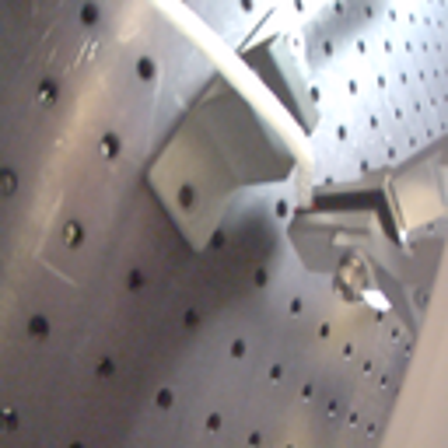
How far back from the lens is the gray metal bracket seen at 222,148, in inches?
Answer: 5.2 in.
